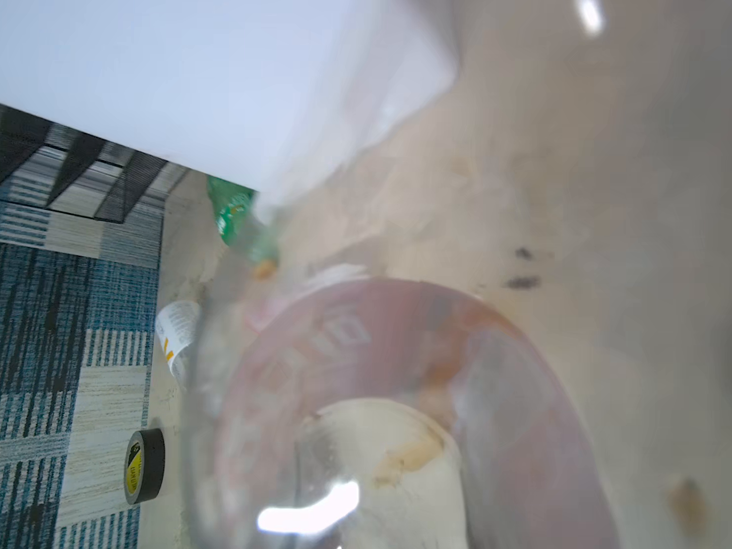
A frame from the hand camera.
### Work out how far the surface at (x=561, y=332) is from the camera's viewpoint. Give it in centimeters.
19.4 centimeters

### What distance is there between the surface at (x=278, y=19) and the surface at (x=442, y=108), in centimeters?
13.7 centimeters

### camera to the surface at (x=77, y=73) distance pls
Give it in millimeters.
246 millimeters

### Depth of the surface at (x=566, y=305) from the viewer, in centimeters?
19.4 centimeters

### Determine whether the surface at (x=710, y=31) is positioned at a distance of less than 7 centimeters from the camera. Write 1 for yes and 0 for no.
0

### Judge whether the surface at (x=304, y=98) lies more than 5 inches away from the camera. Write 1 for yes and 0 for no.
1

